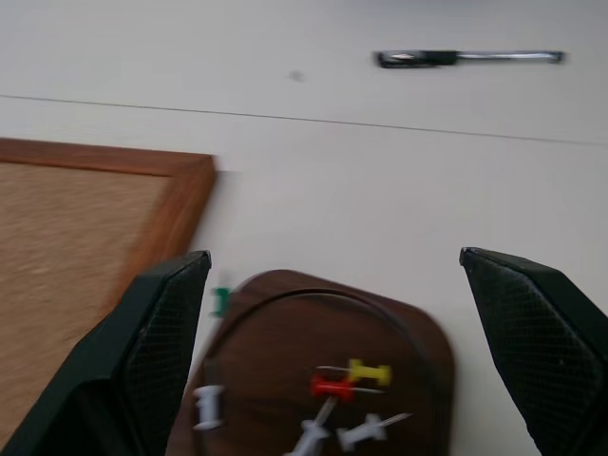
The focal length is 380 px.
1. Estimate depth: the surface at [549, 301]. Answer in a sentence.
The camera is 2.7 inches from the surface at [549, 301].
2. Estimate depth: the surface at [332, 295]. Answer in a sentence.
The camera is 6.0 inches from the surface at [332, 295].
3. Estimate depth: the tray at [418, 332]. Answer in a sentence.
The camera is 5.6 inches from the tray at [418, 332].
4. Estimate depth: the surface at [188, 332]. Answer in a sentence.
The camera is 3.3 inches from the surface at [188, 332].
